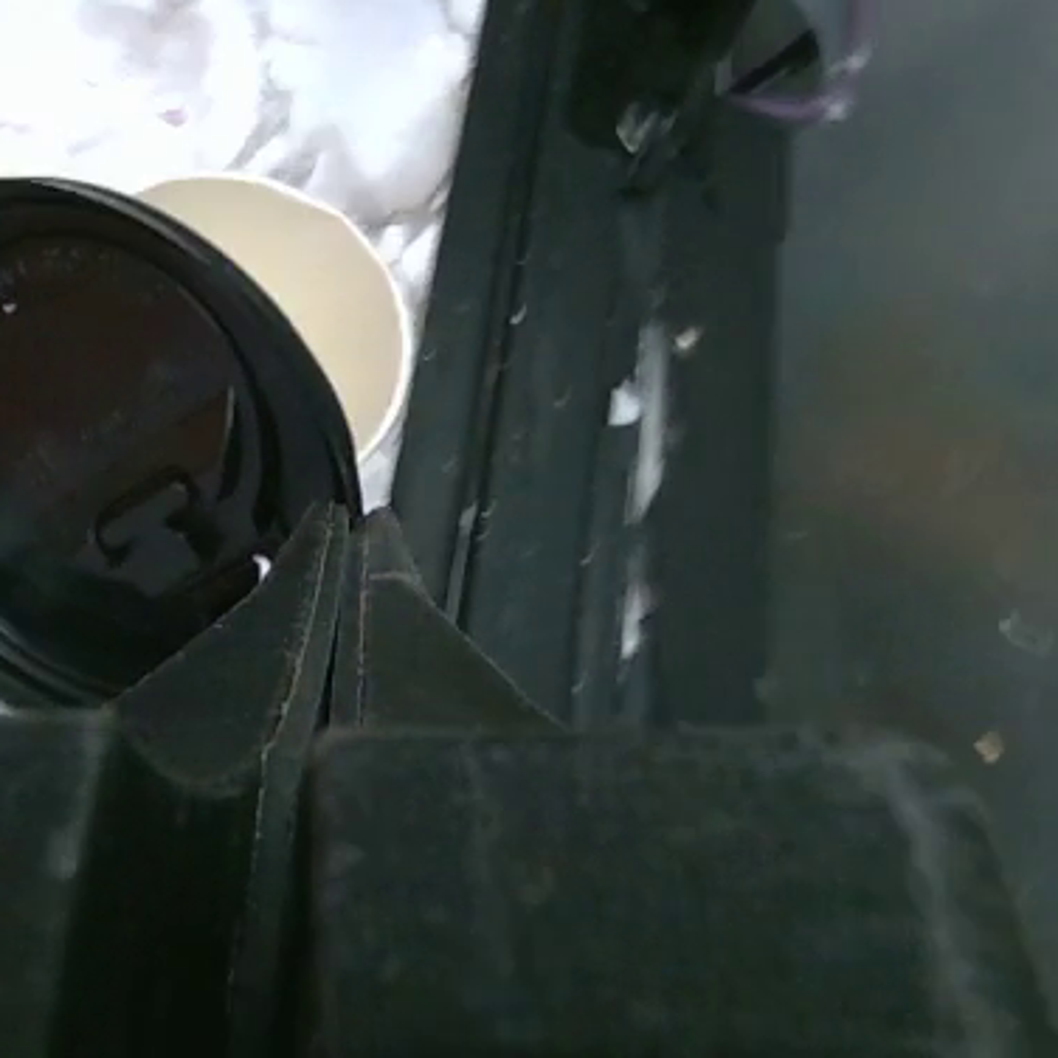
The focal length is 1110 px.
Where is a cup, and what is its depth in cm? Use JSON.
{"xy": [299, 249], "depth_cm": 28.9}
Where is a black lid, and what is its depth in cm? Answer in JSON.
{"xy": [74, 423], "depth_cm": 16.3}
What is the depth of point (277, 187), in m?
0.274
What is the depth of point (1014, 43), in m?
0.624
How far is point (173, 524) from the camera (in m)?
0.162
